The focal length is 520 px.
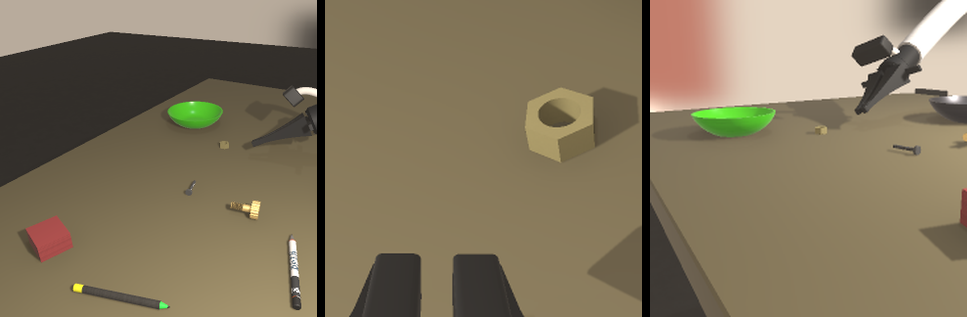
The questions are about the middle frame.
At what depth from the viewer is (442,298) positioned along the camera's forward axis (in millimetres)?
134

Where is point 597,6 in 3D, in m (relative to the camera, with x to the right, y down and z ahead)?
(0.044, -0.058, 0.205)

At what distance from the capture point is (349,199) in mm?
164

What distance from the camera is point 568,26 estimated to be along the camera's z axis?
0.201 metres

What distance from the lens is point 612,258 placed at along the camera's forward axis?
0.133 meters

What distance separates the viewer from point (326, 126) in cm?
19.2

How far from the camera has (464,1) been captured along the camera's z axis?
0.753 ft

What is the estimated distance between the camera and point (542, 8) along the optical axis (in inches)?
8.38

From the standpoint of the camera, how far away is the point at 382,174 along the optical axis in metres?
0.168

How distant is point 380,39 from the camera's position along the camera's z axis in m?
0.225

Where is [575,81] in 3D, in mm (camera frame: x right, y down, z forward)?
(31, -26, 179)

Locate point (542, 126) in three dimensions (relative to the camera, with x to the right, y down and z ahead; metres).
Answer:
(0.017, -0.009, 0.154)
